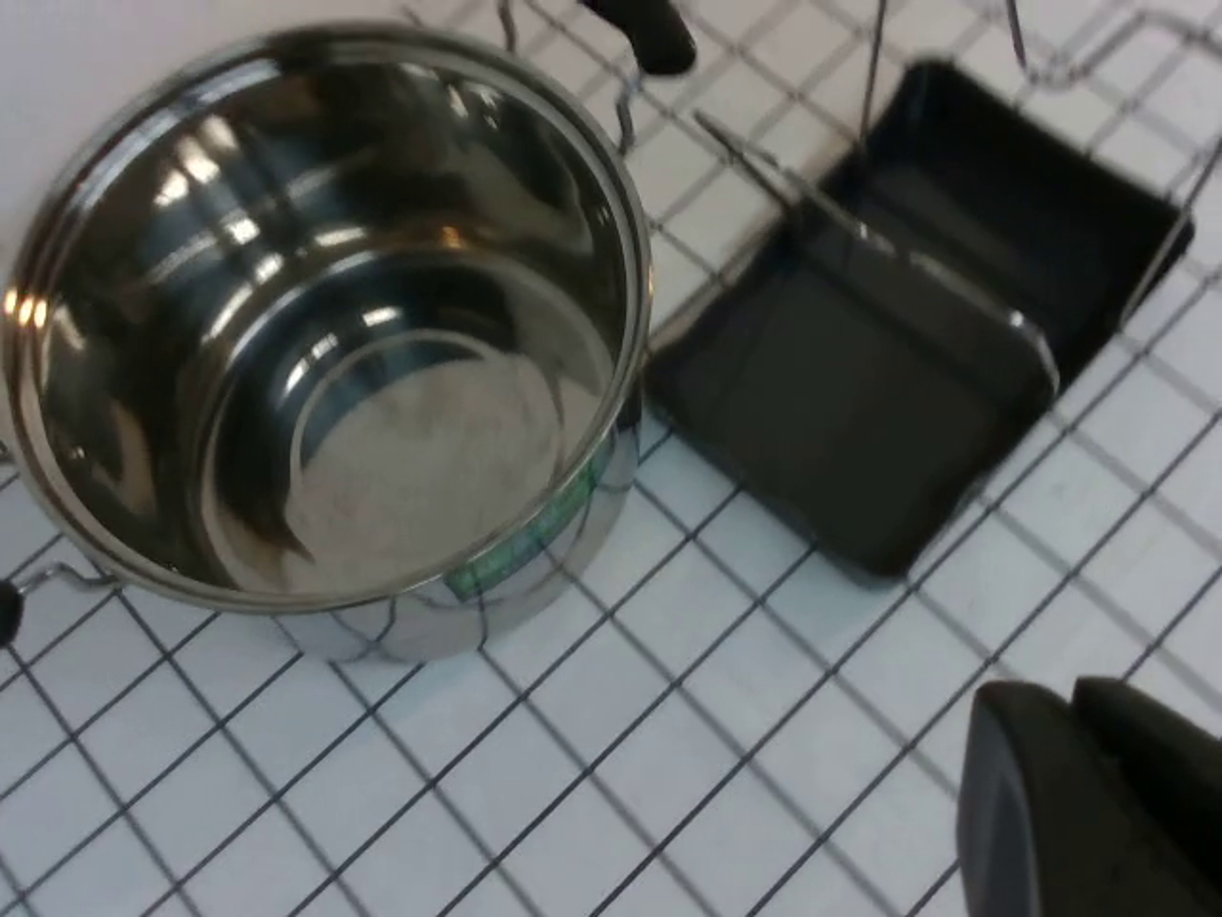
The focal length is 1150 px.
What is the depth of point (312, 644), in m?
0.470
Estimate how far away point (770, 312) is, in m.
0.537
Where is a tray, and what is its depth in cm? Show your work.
Location: (841, 423)
Opposite edges: (753, 494), (1063, 141)
Span in pixels = √((1063 - 753)² + (494 - 141)²) = 470 px
Real span ≈ 21.7 cm
Distance = focal length × real span / span in pixels = 1150 × 21.7 / 470 = 53.1 cm
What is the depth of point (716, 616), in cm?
48.7
